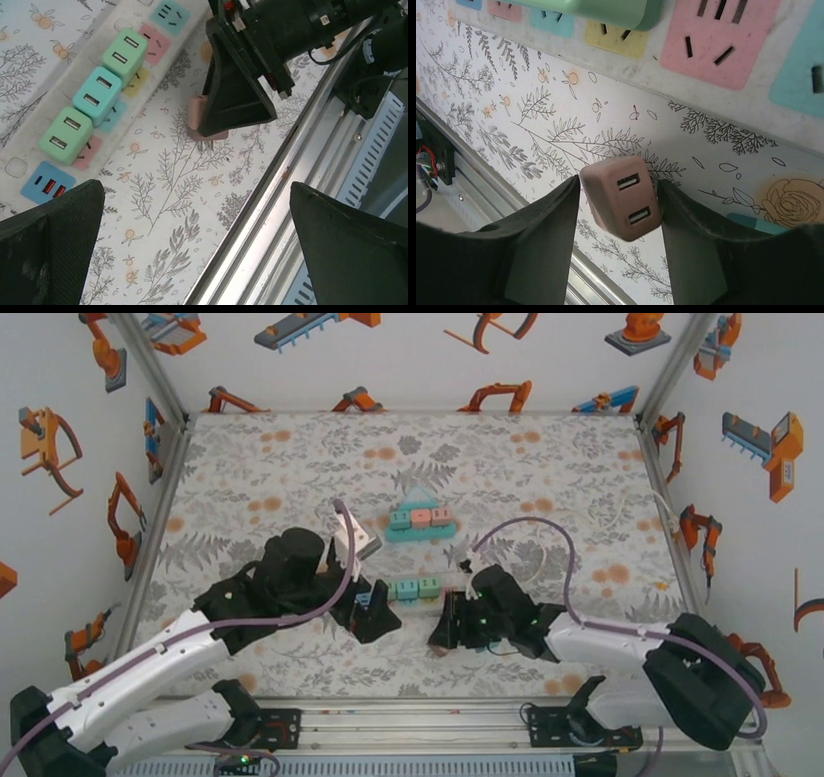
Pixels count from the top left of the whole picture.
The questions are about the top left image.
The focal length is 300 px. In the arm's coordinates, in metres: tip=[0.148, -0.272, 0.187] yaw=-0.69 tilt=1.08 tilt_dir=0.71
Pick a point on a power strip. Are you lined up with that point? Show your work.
Power strip: at (14, 167)
Spot straight below the gripper: (145, 196)
Error right in the image ≈ -0.119 m
Error up in the image ≈ 0.021 m
Image right, in the arm's axes = (cos(yaw), sin(yaw)) = (cos(-0.69), sin(-0.69)) = (0.771, -0.637)
Image up, in the arm's axes = (-sin(yaw), cos(yaw)) = (0.637, 0.771)
Move = error right · image right + error up · image up = -0.119 · (0.771, -0.637) + 0.021 · (0.637, 0.771) = (-0.078, 0.092) m
Goal = tip + move = (0.148, -0.272) + (-0.078, 0.092) = (0.070, -0.180) m
Distance to move = √((-0.078)² + 0.092²) = 0.121 m
Lined up (within 0.02 m)? 0.121 ≥ 0.02, so no
